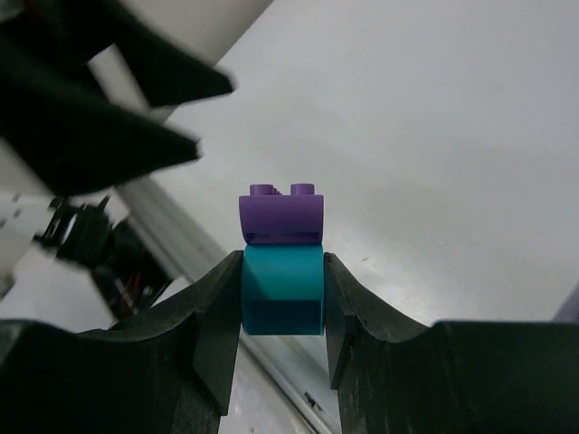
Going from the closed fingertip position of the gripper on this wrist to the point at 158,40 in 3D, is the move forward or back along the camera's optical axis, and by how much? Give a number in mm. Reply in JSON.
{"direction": "forward", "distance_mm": 90}

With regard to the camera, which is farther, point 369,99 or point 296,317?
point 369,99

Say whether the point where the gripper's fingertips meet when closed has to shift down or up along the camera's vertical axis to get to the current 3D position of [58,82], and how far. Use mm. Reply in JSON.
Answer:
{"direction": "up", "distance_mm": 82}

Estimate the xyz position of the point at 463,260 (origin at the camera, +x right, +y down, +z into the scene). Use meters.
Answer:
(0.170, 0.047, 0.361)

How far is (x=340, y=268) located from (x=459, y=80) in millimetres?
439

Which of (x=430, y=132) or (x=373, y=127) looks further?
(x=373, y=127)

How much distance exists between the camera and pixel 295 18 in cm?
69.4

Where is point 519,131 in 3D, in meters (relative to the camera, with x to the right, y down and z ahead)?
(0.249, -0.093, 0.394)

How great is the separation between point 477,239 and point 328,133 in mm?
254

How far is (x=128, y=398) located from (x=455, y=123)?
1.517 feet

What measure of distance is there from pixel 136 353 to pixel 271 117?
0.570m

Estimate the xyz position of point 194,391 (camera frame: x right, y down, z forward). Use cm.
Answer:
(-2.2, 3.8, 7.6)

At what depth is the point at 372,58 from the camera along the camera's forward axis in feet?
1.806

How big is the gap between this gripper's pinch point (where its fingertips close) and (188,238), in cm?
43.8

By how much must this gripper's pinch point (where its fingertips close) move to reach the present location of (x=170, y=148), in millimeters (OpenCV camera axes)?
(-61, -54, 37)

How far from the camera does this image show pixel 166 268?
0.538 metres

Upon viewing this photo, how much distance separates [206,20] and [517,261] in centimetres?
75.5

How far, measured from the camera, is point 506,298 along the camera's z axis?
329mm

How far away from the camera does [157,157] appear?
0.189 m

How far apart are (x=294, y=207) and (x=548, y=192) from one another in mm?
338

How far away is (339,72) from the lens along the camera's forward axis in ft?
1.862

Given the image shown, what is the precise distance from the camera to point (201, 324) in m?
0.080

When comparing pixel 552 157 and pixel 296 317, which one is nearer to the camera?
pixel 296 317

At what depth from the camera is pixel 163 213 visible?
0.608 metres

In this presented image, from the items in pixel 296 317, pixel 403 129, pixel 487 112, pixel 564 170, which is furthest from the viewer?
pixel 403 129

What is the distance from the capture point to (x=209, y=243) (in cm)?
52.9

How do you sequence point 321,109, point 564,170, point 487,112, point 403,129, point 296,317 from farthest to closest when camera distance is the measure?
1. point 321,109
2. point 403,129
3. point 487,112
4. point 564,170
5. point 296,317
